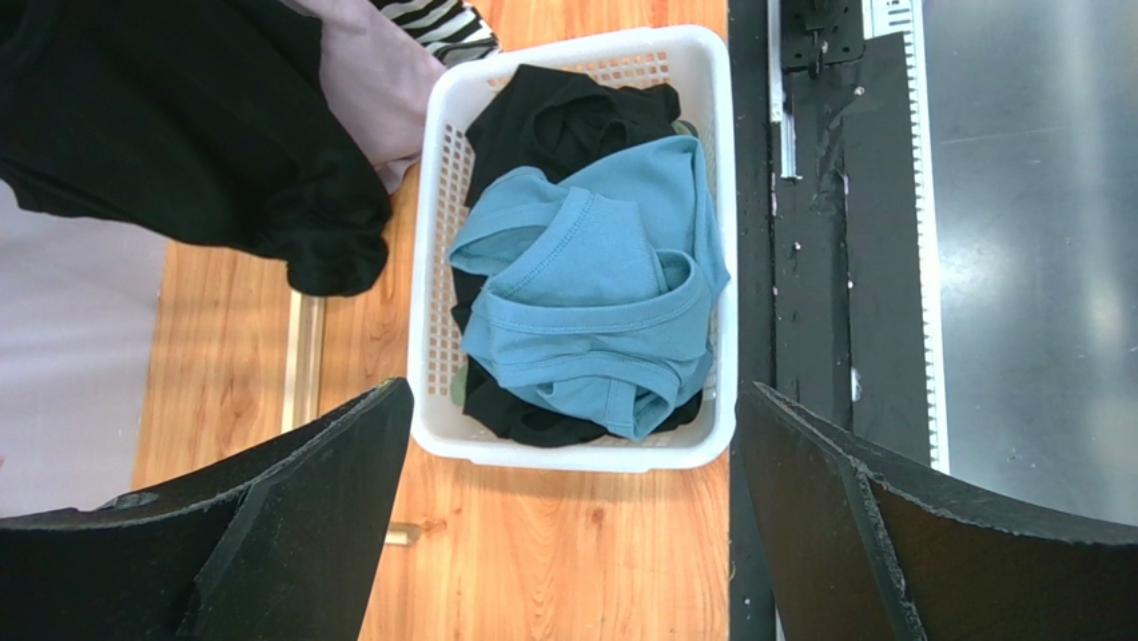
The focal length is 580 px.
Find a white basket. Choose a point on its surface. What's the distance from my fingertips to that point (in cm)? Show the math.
Where the fingertips would meet: at (574, 397), depth ≈ 14.9 cm
White basket: at (673, 54), depth ≈ 47.1 cm
Forward = object depth - fingertip depth = 47.1 - 14.9 = 32.2 cm
Right of the fingertips ≈ 7.9 cm
Down from the fingertips ≈ -24.2 cm
Distance = sqrt(forward^2 + right^2 + down^2) = sqrt(32.2^2 + 7.9^2 + (-24.2)^2) = 41.0 cm
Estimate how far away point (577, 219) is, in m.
0.395
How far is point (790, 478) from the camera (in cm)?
11.3
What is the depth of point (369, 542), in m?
0.118
